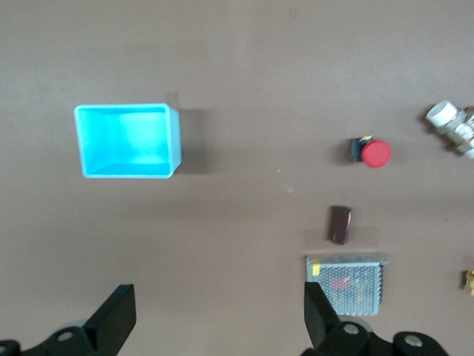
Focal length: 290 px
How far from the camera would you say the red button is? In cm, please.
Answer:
39.5 centimeters
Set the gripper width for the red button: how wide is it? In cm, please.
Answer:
3.9 centimeters
